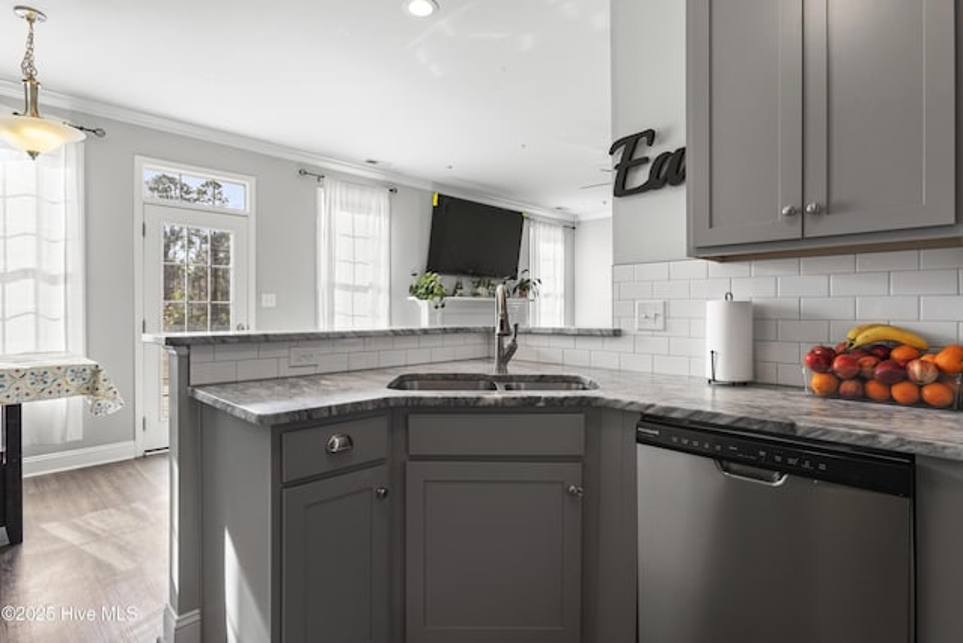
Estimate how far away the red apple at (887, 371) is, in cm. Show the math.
Edge pixels: (873, 374), (906, 374)
Physical span: about 8.7 cm
Apparent span = 906 - 873 = 33 px
Focal length: about 530 px
Depth = focal length * physical span / apparent span = 530 * 8.7 / 33 = 139.7 cm
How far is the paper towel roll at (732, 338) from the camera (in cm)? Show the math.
Edge pixels: (729, 292), (729, 385)
Physical span: about 31.2 cm
Apparent span = 385 - 292 = 93 px
Depth = focal length * physical span / apparent span = 530 * 31.2 / 93 = 177.8 cm
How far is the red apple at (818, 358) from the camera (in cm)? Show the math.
Edge pixels: (805, 355), (836, 355)
Physical span: about 9.2 cm
Apparent span = 836 - 805 = 31 px
Depth = focal length * physical span / apparent span = 530 * 9.2 / 31 = 157.3 cm
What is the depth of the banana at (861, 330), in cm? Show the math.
Edge pixels: (847, 342), (881, 323)
Physical span: about 11.6 cm
Apparent span = sqrt((881 - 847)^2 + (342 - 323)^2) = 39 px
Depth = focal length * physical span / apparent span = 530 * 11.6 / 39 = 157.6 cm
